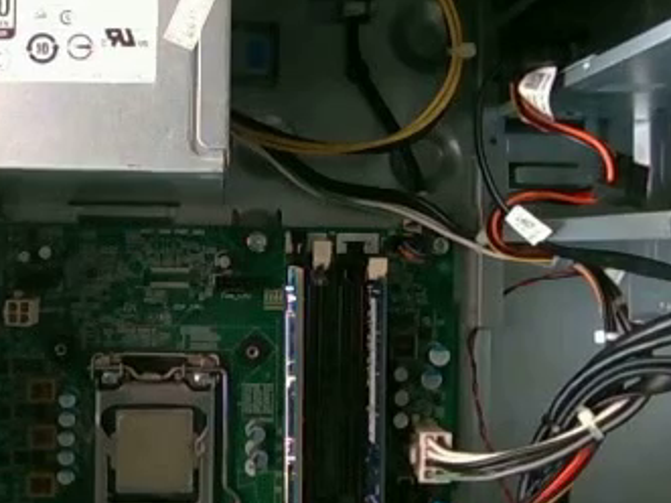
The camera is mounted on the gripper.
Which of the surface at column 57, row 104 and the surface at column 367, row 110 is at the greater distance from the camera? the surface at column 367, row 110
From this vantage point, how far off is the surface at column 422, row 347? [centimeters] roughly 32.4 cm
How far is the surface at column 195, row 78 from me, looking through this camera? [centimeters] roughly 17.3 cm
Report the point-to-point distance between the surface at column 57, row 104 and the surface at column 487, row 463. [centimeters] roughly 19.3 cm
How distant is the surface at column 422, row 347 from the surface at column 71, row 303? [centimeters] roughly 13.9 cm
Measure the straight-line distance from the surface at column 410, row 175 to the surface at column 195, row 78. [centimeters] roughly 17.1 cm
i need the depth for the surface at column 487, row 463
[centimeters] roughly 28.5 cm
